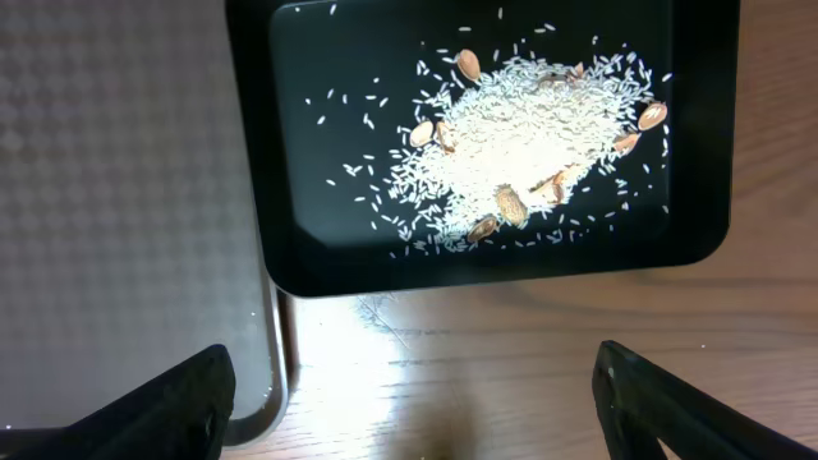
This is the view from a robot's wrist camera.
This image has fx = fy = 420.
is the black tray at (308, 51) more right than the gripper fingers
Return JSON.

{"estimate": false}

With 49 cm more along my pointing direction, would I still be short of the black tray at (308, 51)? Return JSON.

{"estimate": false}

